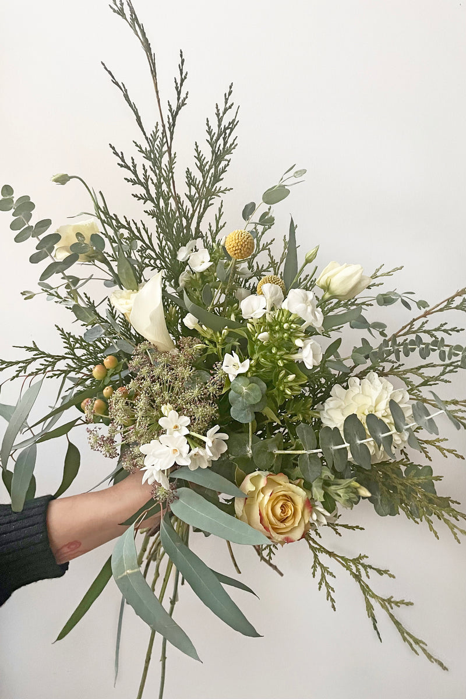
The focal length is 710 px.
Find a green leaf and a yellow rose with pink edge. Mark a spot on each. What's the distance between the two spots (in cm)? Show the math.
Green leaf: at (145, 594), depth: about 60.4 cm
Yellow rose with pink edge: at (274, 507), depth: about 64.3 cm
Gap across the image: about 13.0 cm
Depth gap = 64.3 - 60.4 = 3.9 cm
Distance = sqrt(gap across the image^2 + depth gap^2) = sqrt(13.0^2 + 3.9^2) = 13.6 cm
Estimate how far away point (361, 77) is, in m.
0.841
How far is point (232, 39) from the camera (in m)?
0.854
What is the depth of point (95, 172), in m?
0.876
